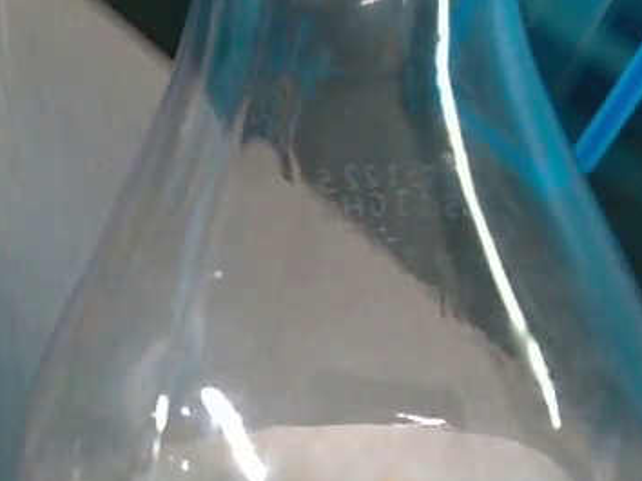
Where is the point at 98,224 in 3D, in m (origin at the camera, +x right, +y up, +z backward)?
(-0.166, 0.011, -0.542)

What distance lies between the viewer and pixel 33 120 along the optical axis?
60.2 cm

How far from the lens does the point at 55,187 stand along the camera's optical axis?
1.825 feet

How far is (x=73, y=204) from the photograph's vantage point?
21.62 inches

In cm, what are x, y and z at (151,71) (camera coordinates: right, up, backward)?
(-15.8, 15.5, -69.0)

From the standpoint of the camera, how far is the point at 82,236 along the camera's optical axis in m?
0.528

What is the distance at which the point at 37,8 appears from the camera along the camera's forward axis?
71.3cm

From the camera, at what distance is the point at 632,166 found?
44.7 cm

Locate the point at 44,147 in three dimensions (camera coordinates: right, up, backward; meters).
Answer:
(-0.220, 0.072, -0.584)

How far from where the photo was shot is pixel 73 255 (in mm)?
515

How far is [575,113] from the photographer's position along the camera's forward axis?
18.14 inches

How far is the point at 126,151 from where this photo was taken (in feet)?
1.985
